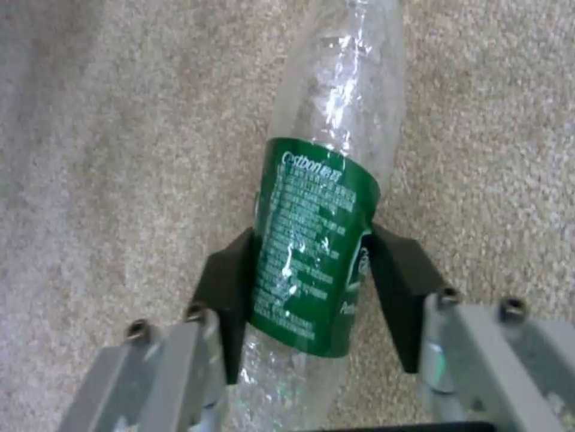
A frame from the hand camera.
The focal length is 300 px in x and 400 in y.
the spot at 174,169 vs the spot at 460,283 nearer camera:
the spot at 460,283
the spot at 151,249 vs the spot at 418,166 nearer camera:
the spot at 418,166
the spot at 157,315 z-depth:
17.1 centimeters
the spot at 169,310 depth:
17.0 centimeters
